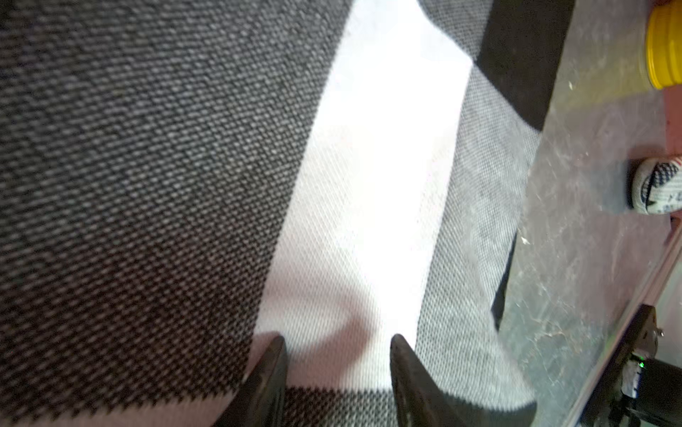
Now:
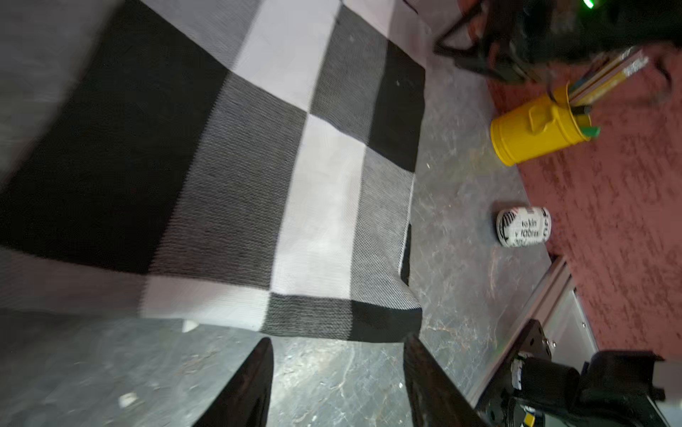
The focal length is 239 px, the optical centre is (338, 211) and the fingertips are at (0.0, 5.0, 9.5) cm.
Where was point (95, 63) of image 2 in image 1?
out of view
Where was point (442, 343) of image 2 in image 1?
[555, 351]
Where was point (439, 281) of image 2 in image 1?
[562, 269]
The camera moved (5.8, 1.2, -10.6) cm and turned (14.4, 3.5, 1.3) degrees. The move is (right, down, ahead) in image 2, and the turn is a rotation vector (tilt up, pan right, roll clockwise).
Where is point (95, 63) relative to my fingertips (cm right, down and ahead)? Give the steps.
Same point in image 1: out of view, so can't triangulate
Depth ≈ 17.3 cm
Right of the camera ≈ -17.7 cm
Down from the camera ≈ -10.1 cm
Offset = (right, down, depth) - fingertips = (-17.7, -10.1, 17.3) - (0.0, 5.0, 9.5) = (-17.7, -15.1, 7.8) cm
Between the fingers? no
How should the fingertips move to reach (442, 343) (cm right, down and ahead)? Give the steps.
Same point in image 1: (555, 351)
Lens distortion: small
Corrected for the turn = (555, 351) rotated by (-14.4, -3.5, -1.3) degrees = (573, 429)
Shift in x = 573 - 442 = 131 px
Pixels from centre = 573 - 338 = 235 px
Depth = (focal length · move right - pixels from centre · move ahead) / shift = (239 · 5.8 - 235 · (-10.6)) / 131 = (1386.2 - (-2491)) / 131 = 3877.2 / 131 = 29.6 cm
Right of the camera ≈ 12.8 cm
Down from the camera ≈ 15.3 cm
Offset = (right, down, depth) - fingertips = (12.8, 15.3, 29.6) - (0.0, 5.0, 9.5) = (12.8, 10.3, 20.1) cm
Between the fingers? no
